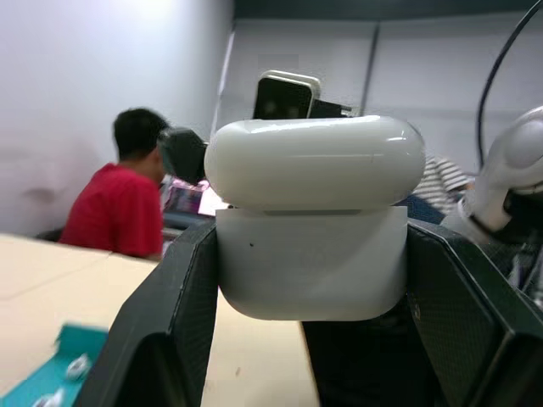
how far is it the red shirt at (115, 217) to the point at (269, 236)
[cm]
97.8cm
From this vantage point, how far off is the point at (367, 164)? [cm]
7.5cm
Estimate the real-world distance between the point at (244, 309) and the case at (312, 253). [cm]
2.4cm
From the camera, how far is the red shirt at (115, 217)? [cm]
96.1cm
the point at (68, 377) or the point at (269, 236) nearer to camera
the point at (269, 236)
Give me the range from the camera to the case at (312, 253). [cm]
8.6cm
